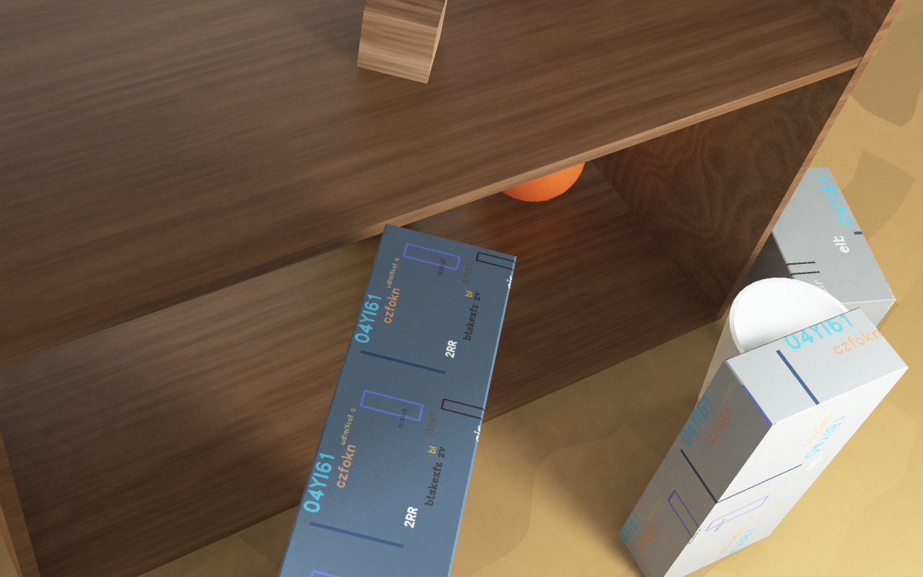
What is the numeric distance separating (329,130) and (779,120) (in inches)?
11.99

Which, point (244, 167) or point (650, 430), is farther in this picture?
point (650, 430)

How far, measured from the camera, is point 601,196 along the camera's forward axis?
35.06 inches

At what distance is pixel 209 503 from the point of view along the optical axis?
693mm

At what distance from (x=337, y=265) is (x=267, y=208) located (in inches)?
11.54

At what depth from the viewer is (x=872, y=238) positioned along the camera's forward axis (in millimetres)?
922

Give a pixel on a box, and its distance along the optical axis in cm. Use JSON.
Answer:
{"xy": [759, 442], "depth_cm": 57.5}

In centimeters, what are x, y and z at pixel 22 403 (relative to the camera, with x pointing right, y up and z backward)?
(-26.0, -6.8, -71.2)

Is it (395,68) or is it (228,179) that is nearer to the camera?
(228,179)

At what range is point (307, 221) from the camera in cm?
51.8

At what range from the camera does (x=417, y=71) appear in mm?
577

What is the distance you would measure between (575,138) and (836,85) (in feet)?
0.616

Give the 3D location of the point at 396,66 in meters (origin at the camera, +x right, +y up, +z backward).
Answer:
(-0.031, 0.106, -0.577)

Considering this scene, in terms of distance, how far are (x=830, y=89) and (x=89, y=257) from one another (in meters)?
0.419

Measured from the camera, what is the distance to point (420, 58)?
0.571 metres

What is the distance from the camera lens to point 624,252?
2.824ft

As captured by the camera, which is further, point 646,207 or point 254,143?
point 646,207

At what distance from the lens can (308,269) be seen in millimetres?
806
